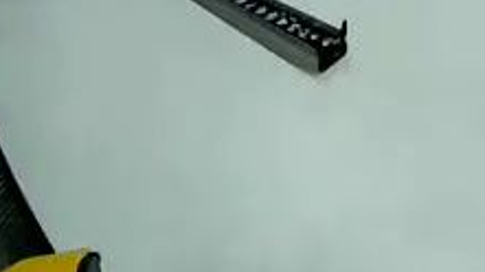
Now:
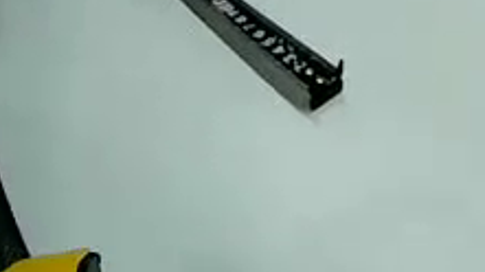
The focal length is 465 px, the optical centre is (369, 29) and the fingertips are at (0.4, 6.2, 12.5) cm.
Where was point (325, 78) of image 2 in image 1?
[331, 40]
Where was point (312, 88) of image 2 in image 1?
[319, 51]
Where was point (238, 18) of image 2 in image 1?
[238, 0]
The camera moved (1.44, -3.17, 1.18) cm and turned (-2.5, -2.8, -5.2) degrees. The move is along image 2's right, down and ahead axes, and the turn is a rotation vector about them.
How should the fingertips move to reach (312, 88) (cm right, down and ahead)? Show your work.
Same point in image 1: (319, 51)
Lens distortion: small
Corrected for the turn = (319, 51) rotated by (2.5, 2.8, 5.2) degrees = (341, 27)
Parallax in y = 27 − 88 = -61 px
Pixels from centre = 27 − 29 = -2 px
Depth = (focal length × move down − pixels from centre × move ahead) / parallax = (465 × (-3.17) − (-2) × 1.18) / (-61) = (-1474.05 − (-2.36)) / (-61) = -1471.69 / (-61) = 24.1 cm
Right of the camera = (x − centre x) × depth / focal length = (312 − 369) × 24.1 / 465 = -3.0 cm
Down from the camera = (y − centre y) × depth / focal length = (88 − 29) × 24.1 / 465 = 3.1 cm
Offset = (right, down, depth) − fingertips = (-3.0, 3.1, 24.1) − (0.4, 6.2, 12.5) = (-3.4, -3.1, 11.6) cm
Would closing now pinch that exact spot? no
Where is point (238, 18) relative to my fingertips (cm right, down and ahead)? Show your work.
Same point in image 1: (238, 0)
Lens distortion: small
Corrected for the turn = (238, 0) rotated by (2.5, 2.8, 5.2) degrees = (266, -31)
Parallax in y = -31 − 18 = -49 px
Pixels from centre = -31 − 29 = -60 px
Depth = (focal length × move down − pixels from centre × move ahead) / parallax = (465 × (-3.17) − (-60) × 1.18) / (-49) = (-1474.05 − (-70.8)) / (-49) = -1403.25 / (-49) = 28.6 cm
Right of the camera ≈ -8.3 cm
Down from the camera ≈ -0.7 cm
Offset = (right, down, depth) − fingertips = (-8.3, -0.7, 28.6) − (0.4, 6.2, 12.5) = (-8.7, -6.9, 16.1) cm
Would closing now pinch that exact spot? no
